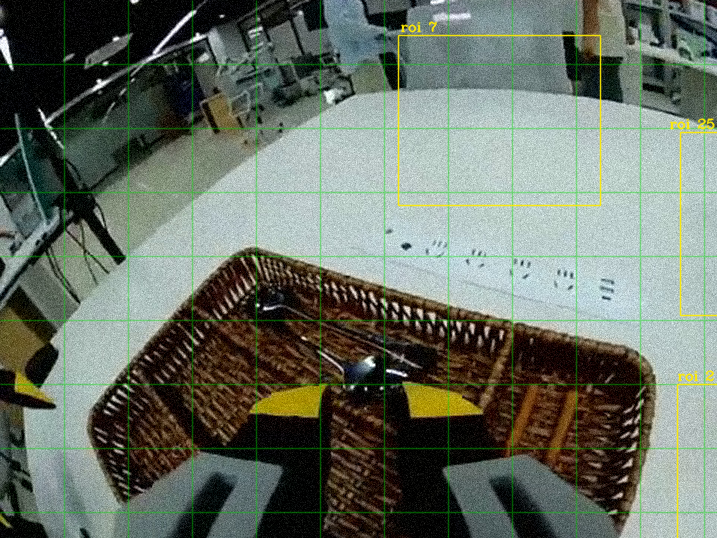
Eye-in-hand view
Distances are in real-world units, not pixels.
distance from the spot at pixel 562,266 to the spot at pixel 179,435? 37 cm
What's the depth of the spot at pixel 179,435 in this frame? 21 cm
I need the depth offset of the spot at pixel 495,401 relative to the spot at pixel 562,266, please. -8 cm
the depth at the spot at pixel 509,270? 25 cm
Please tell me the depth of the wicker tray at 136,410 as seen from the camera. 22 cm
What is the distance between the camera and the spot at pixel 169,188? 319 cm
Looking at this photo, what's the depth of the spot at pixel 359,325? 25 cm
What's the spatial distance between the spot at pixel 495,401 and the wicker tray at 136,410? 31 cm
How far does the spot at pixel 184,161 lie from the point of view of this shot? 391 cm
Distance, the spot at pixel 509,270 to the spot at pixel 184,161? 481 cm
